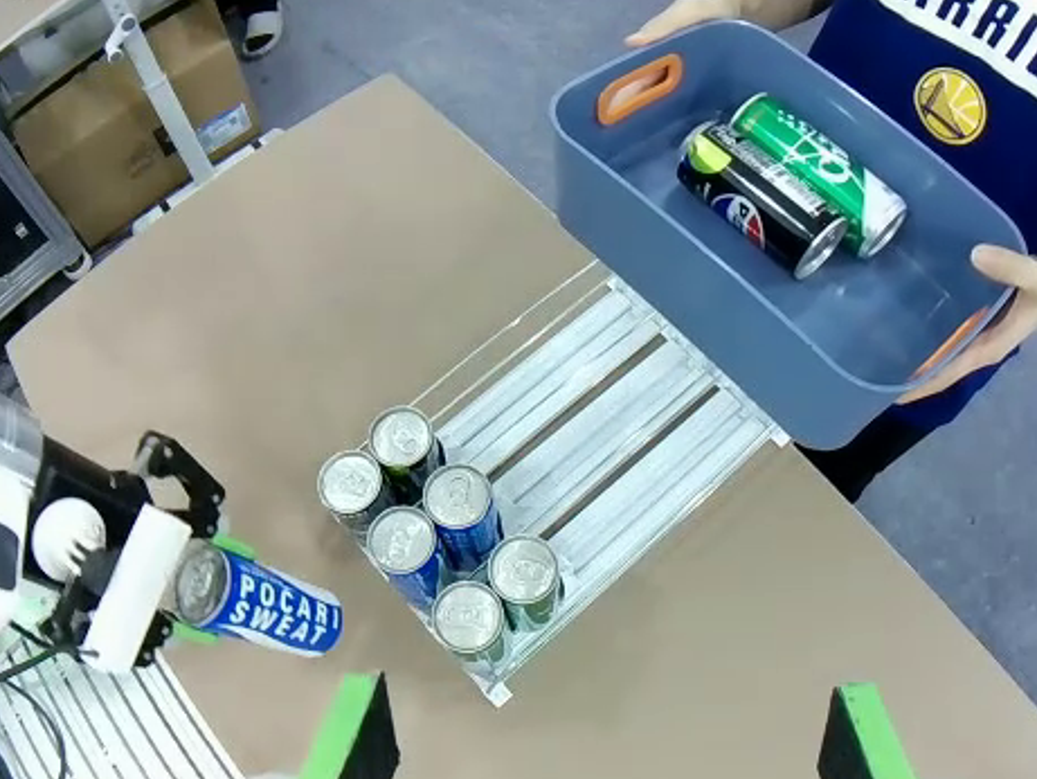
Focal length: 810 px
from the camera's view, the blue bin at (862,327) is, relative to the blue-and-white can at (228,593), on the right.
Horizontal move in the image needed to bring the blue-and-white can at (228,593) to the green can at (808,154): right.
The horizontal direction the black can at (723,169) must move in the image to reach the blue-and-white can at (228,593) is left.
For the black can at (723,169) versus the blue bin at (862,327) in the camera frame, the vertical direction is up.
